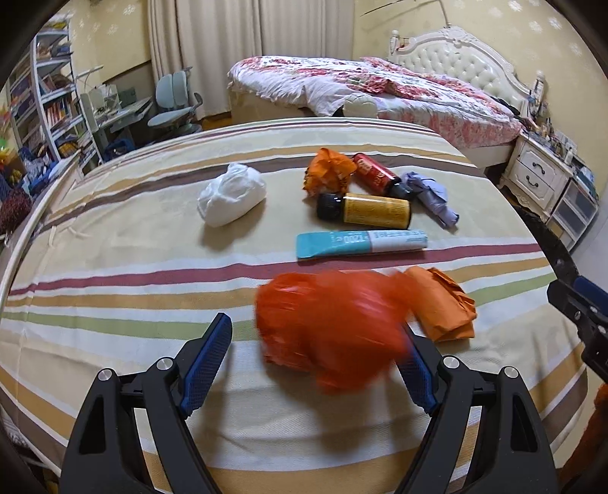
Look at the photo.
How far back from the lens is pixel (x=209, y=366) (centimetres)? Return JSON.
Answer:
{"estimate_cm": 8.1}
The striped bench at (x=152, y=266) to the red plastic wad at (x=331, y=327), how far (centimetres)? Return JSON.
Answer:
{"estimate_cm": 14.8}
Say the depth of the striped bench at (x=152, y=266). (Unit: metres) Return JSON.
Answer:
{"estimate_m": 0.154}
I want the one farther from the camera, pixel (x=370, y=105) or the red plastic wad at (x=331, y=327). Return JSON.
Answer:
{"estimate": "pixel (x=370, y=105)"}
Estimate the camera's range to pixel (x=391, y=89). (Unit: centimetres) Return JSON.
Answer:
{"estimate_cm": 58.0}
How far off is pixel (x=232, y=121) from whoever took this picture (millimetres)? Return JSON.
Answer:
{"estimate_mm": 2004}
